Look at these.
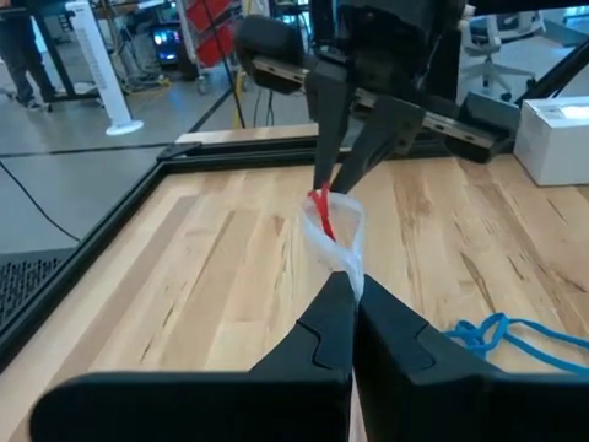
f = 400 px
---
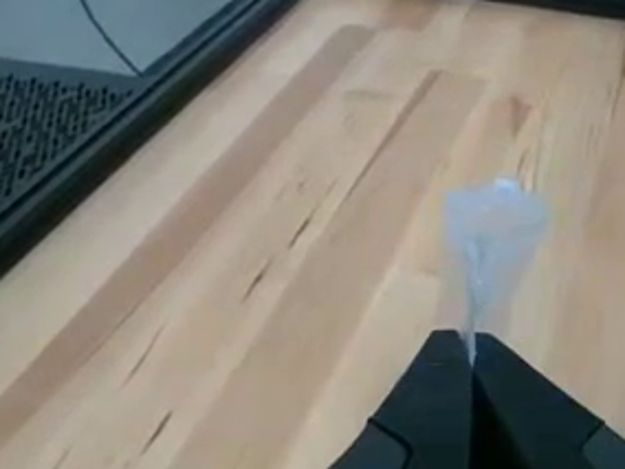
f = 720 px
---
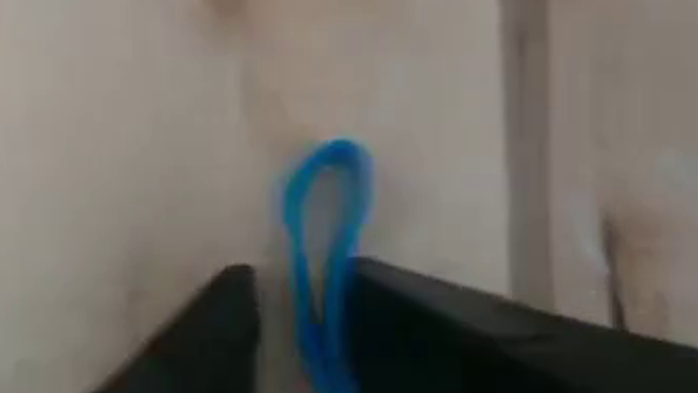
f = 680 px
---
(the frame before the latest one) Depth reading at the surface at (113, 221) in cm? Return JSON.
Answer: {"answer_cm": 41.1}
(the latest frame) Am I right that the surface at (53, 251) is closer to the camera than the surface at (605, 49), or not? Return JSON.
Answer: {"answer": true}
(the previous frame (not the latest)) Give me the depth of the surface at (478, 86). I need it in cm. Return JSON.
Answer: {"answer_cm": 48.4}
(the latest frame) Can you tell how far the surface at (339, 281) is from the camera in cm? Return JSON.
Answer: {"answer_cm": 10.1}
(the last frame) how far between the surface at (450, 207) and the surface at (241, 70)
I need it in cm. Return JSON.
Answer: {"answer_cm": 3.9}
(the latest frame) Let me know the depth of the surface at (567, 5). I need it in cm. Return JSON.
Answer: {"answer_cm": 11.8}
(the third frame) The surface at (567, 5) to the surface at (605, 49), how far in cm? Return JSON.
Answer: {"answer_cm": 0.9}
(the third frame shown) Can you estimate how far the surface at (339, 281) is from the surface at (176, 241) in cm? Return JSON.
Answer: {"answer_cm": 2.5}
